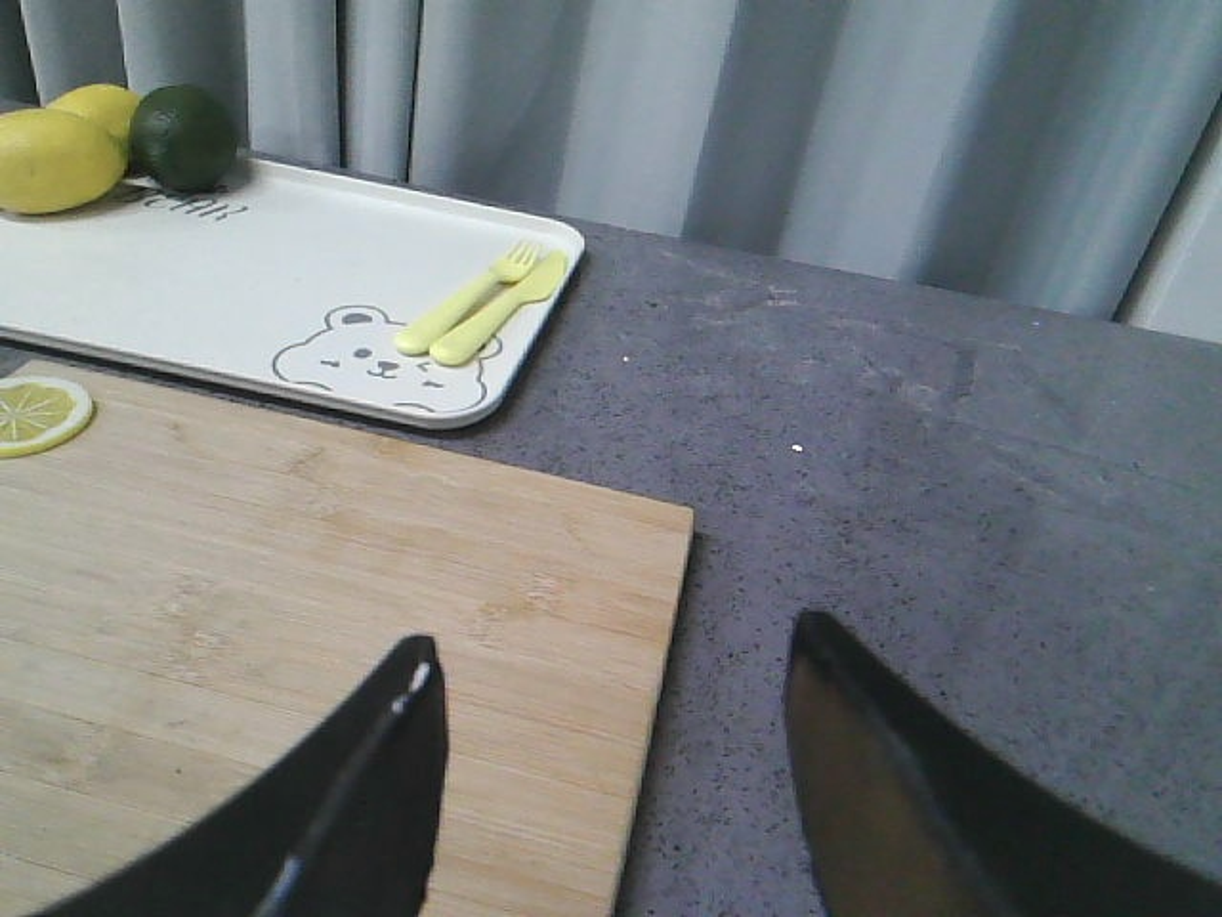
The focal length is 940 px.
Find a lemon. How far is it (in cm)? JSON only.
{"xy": [62, 161], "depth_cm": 57.8}
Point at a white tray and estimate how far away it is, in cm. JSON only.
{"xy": [273, 285], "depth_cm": 56.4}
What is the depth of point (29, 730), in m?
0.293
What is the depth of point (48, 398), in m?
0.422
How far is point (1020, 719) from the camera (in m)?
0.367
